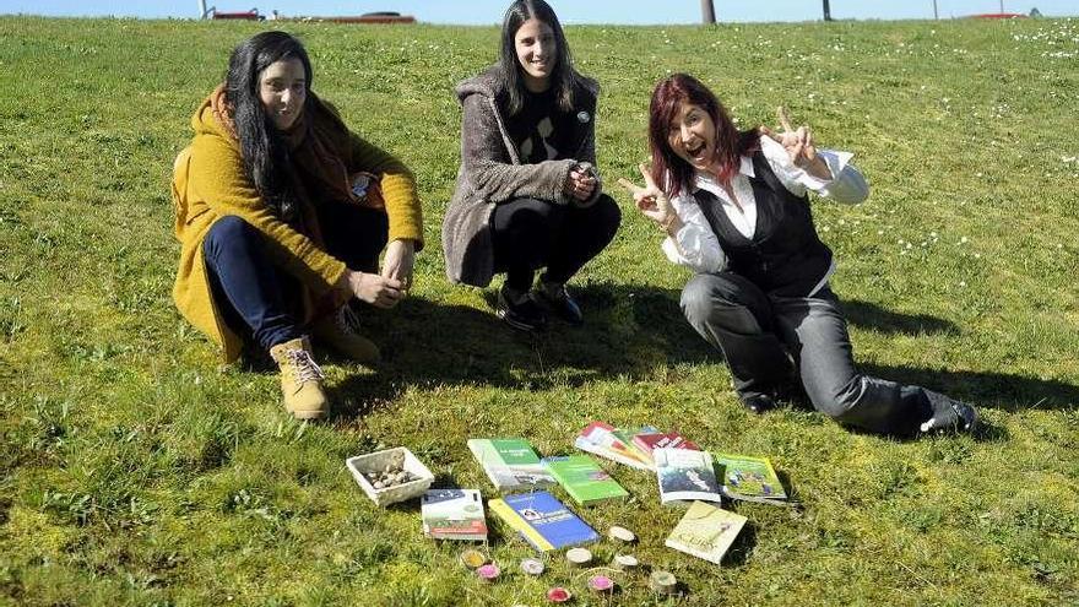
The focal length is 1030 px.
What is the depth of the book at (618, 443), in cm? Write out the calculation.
Opposite edges: (575, 439), (653, 466)
Physical size ≈ 36.8 cm
Apparent size = √((653 - 575)² + (466 - 439)²) = 83 px
Depth = focal length · physical size / apparent size = 1030 · 36.8 / 83 = 456.7 cm
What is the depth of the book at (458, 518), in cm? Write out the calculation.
Opposite edges: (420, 515), (485, 515)
Physical size ≈ 24.2 cm
Apparent size = 485 - 420 = 65 px
Depth = focal length · physical size / apparent size = 1030 · 24.2 / 65 = 383.5 cm
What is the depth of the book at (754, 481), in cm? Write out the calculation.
Opposite edges: (712, 454), (787, 500)
Physical size ≈ 37.0 cm
Apparent size = √((787 - 712)² + (500 - 454)²) = 88 px
Depth = focal length · physical size / apparent size = 1030 · 37.0 / 88 = 433.1 cm
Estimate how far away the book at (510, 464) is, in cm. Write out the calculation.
Opposite edges: (467, 441), (555, 482)
Physical size ≈ 40.7 cm
Apparent size = √((555 - 467)² + (482 - 441)²) = 97 px
Depth = focal length · physical size / apparent size = 1030 · 40.7 / 97 = 432.2 cm
